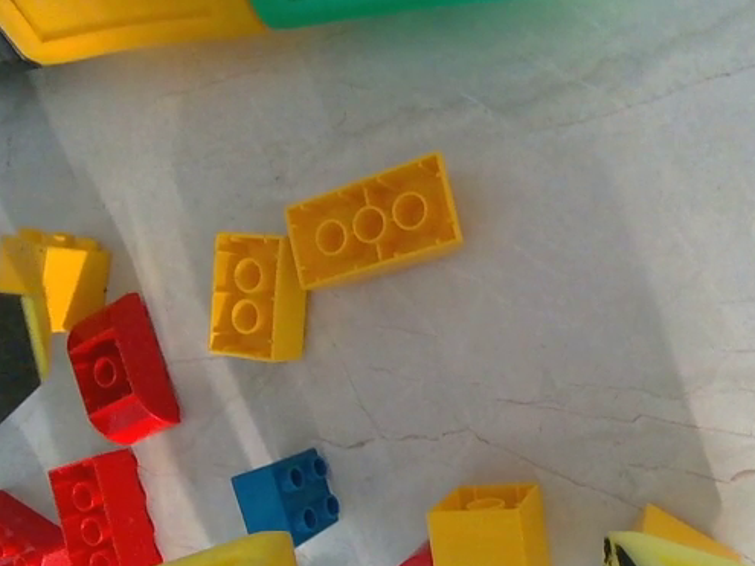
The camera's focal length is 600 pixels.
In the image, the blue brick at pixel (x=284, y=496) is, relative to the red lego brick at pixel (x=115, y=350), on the right.
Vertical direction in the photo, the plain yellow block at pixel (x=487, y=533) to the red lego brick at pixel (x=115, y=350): up.
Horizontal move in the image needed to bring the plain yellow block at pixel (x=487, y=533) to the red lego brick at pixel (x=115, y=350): left.
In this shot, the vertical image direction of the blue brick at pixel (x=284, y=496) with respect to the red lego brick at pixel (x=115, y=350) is down.
